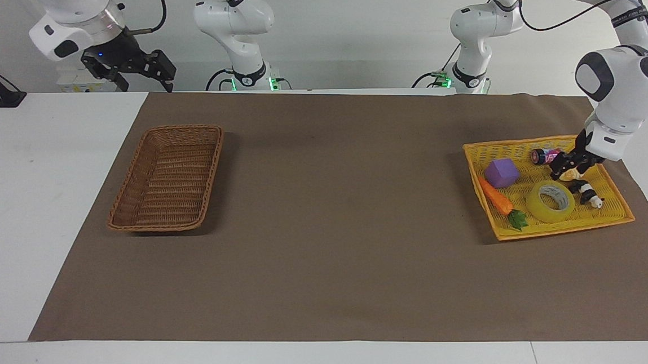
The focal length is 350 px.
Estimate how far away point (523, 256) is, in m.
0.90
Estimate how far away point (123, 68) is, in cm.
65.1
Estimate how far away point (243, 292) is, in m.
0.84
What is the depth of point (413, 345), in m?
0.78
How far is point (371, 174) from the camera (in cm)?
104.7
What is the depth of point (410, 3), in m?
1.62
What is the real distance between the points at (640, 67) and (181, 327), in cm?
108.8
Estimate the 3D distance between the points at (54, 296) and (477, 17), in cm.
137.1
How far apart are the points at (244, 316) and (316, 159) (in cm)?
47.5
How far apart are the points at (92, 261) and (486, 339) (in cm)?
97.9
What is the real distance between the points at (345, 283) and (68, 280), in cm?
67.8
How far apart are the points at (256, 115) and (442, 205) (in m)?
0.68
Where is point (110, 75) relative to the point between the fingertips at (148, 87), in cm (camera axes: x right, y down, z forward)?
-4.0, -1.1, -5.5
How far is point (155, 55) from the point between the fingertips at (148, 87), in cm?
11.9
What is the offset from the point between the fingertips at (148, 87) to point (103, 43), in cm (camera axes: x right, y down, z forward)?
1.9, -4.1, -15.4
